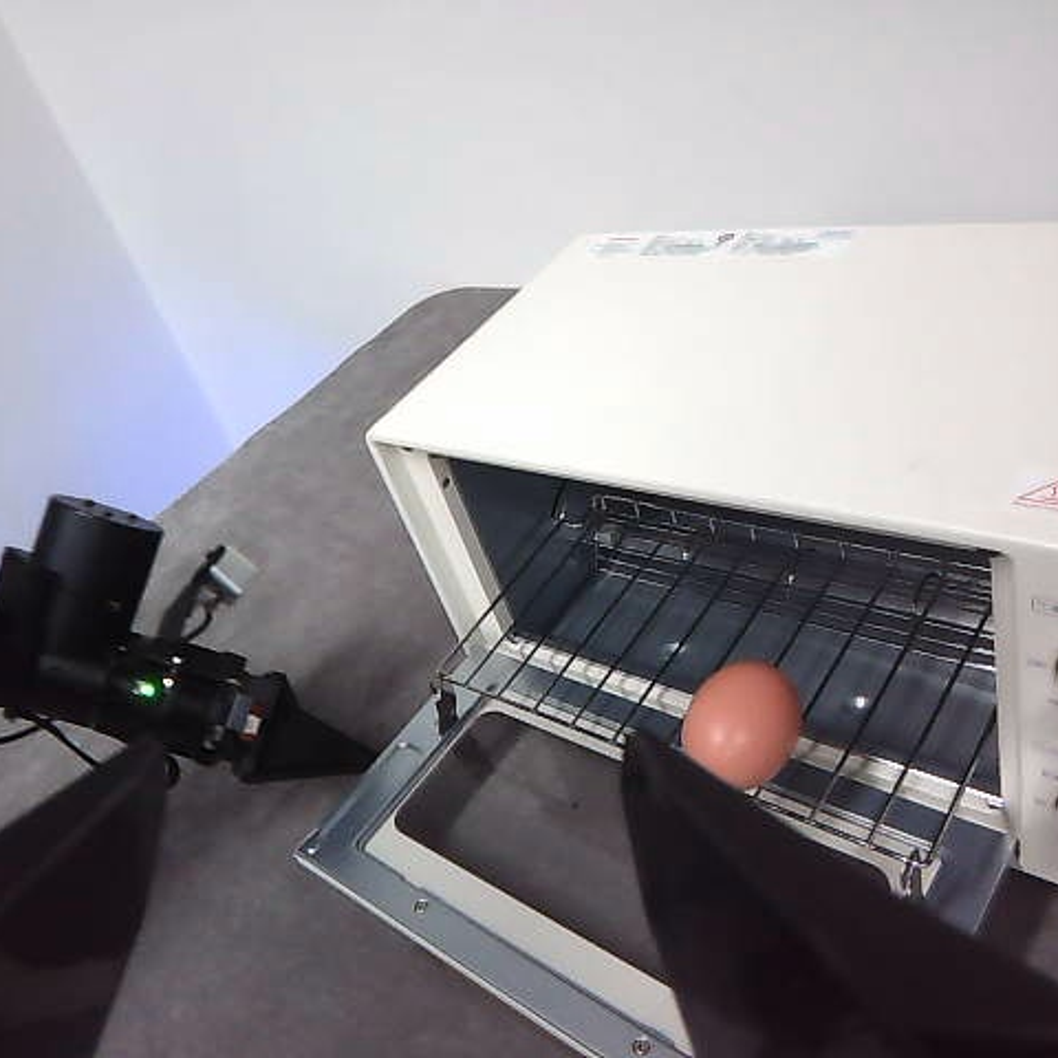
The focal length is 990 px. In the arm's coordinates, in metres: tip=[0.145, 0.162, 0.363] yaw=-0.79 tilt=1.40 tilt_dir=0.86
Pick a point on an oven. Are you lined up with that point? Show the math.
Oven: at (816, 353)
Going straight down, the gripper lands: below the picture
Gap right in the picture ≈ 0.135 m
Gap up in the picture ≈ 0.298 m
Picture right, in the arm's axes = (cos(yaw), sin(yaw)) = (cos(-0.79), sin(-0.79)) = (0.704, -0.710)
Picture up, in the arm's axes = (-sin(yaw), cos(yaw)) = (0.710, 0.704)
Move = gap right × picture right + gap up × picture up = 0.135 × (0.704, -0.710) + 0.298 × (0.710, 0.704) = (0.307, 0.114) m
New position = tip + move = (0.145, 0.162) + (0.307, 0.114) = (0.452, 0.276) m
Length of the move = √(0.307² + 0.114²) = 0.327 m
Lined up (within 0.02 m)? 0.327 ≥ 0.02, so no
